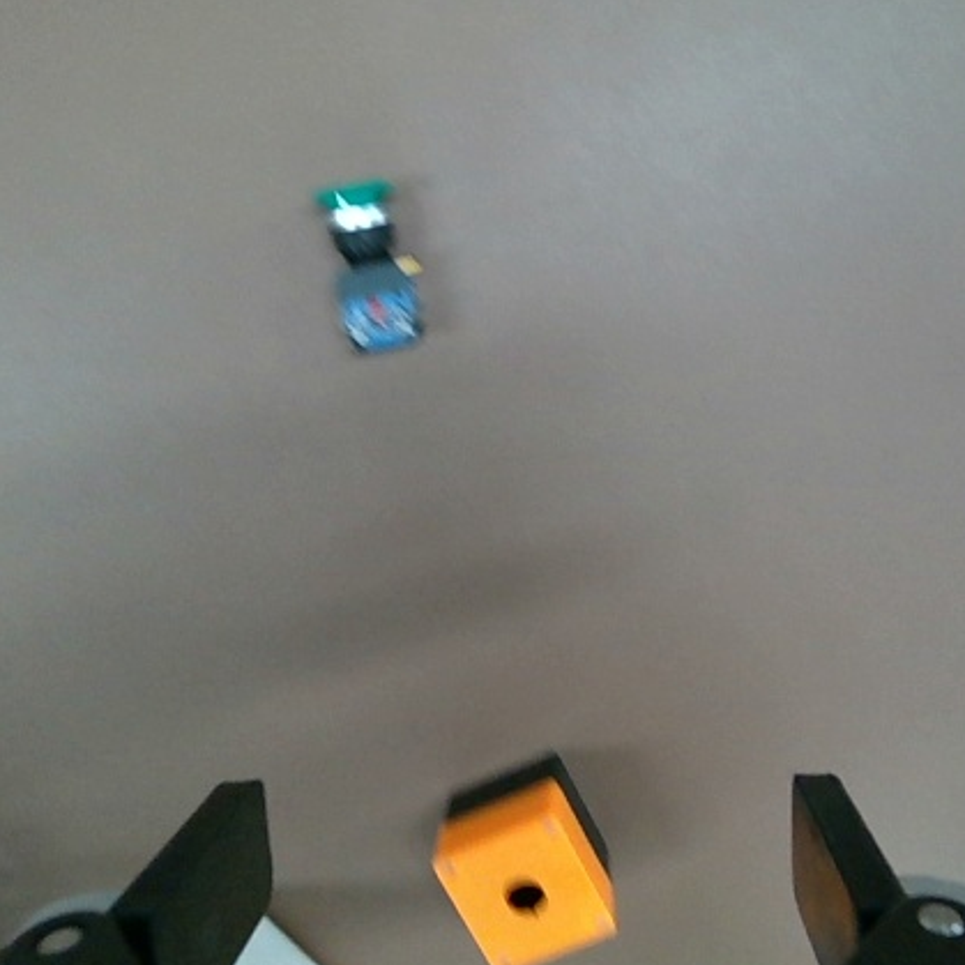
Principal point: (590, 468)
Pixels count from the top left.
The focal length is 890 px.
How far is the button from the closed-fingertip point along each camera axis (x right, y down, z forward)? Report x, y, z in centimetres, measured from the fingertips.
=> (-9.1, -14.8, 26.4)
